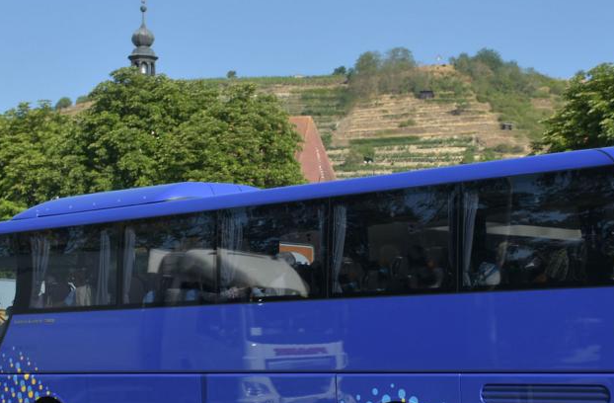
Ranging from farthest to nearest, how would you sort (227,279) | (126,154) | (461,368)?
(126,154) > (227,279) > (461,368)

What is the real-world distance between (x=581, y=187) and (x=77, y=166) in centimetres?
4831

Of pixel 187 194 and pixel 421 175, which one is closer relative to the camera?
pixel 421 175

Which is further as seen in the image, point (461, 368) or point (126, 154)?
point (126, 154)

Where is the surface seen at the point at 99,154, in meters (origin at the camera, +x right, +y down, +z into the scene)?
(-9.27, -2.09, 58.27)

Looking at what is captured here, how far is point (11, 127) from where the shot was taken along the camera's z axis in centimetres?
6607

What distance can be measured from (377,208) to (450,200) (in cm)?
93

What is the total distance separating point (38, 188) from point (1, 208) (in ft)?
7.04

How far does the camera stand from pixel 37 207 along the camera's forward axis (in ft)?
59.4

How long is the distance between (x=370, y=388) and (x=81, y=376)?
482cm

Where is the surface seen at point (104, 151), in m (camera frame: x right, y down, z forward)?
(-9.02, -2.21, 58.08)

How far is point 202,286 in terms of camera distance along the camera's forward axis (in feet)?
49.3

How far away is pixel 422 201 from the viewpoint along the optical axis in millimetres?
13001

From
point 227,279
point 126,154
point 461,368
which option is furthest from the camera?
point 126,154

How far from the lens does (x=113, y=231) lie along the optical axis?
16.2m

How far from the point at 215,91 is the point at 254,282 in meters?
51.7

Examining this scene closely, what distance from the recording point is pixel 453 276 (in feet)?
41.1

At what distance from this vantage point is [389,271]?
43.1 ft

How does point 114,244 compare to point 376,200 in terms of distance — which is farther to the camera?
point 114,244

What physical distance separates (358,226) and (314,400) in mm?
1912

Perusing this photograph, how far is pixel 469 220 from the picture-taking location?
12545 millimetres

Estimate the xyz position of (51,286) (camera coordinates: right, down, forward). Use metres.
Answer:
(-3.32, 1.11, 16.97)

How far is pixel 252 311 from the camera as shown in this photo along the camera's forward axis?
14407mm
